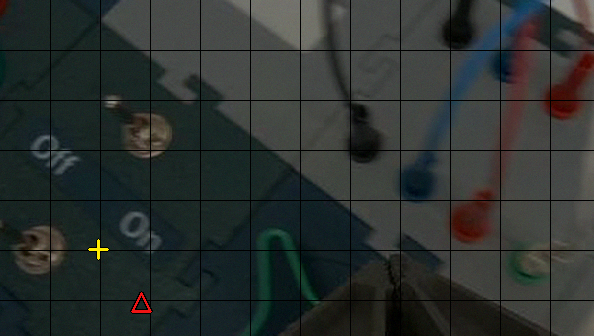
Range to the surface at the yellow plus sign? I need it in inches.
8.5
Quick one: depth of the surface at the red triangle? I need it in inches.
8.2
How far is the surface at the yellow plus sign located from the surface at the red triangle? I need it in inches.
1.0
